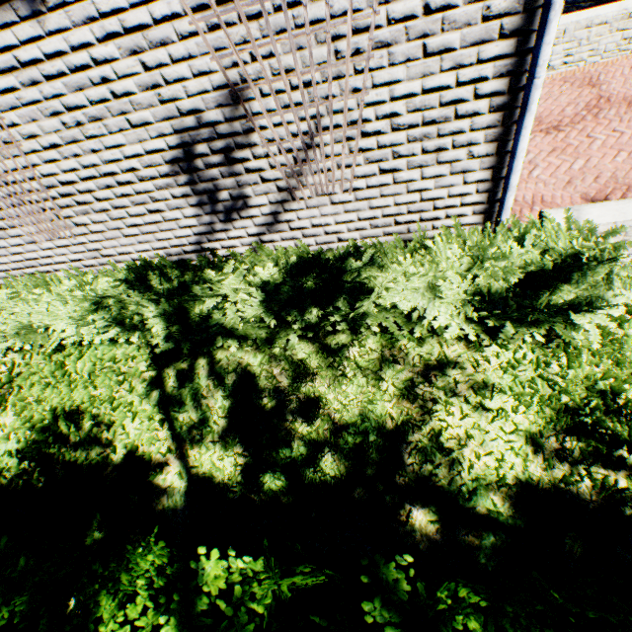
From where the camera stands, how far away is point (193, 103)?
271 centimetres

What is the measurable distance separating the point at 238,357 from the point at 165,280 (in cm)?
119

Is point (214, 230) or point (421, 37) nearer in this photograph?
point (421, 37)

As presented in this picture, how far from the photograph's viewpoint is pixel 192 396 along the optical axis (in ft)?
11.3

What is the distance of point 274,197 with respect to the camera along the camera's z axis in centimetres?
328

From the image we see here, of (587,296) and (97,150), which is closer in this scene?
(587,296)

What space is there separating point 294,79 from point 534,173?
4.21 meters

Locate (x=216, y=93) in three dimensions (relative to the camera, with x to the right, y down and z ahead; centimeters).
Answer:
(-83, -186, 264)

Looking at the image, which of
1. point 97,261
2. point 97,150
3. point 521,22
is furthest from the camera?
point 97,261

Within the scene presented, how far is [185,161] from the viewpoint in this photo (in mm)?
3088

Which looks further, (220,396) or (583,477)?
(220,396)

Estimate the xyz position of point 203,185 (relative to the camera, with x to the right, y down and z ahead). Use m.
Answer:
(-1.15, -1.35, 3.25)

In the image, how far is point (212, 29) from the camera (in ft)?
7.66

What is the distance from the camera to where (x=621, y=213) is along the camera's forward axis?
308cm

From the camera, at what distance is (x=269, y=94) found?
261cm

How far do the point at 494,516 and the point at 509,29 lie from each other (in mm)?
3836

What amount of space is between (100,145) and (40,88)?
1.77 feet

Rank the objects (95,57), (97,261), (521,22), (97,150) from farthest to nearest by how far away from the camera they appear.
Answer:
(97,261) → (97,150) → (95,57) → (521,22)

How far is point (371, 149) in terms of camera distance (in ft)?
9.37

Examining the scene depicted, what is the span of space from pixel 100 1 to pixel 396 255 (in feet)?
10.1

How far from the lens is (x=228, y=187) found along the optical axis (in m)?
3.25

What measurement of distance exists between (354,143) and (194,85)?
141 centimetres

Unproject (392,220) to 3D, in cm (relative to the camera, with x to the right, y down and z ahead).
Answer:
(82, -102, 337)
